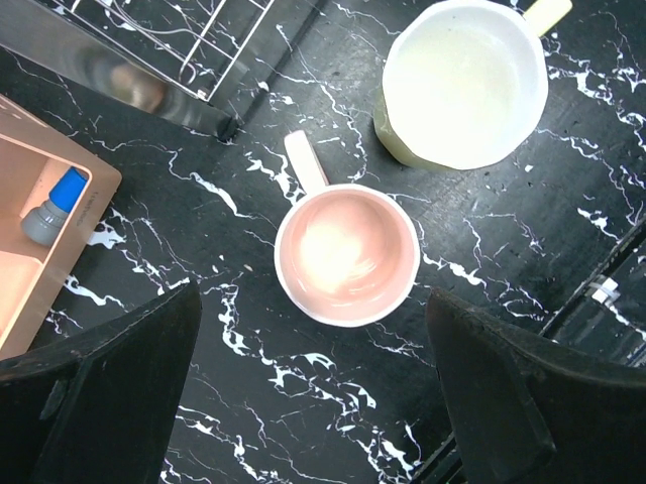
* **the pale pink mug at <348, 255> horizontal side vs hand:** right
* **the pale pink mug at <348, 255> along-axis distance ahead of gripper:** 12.2 cm
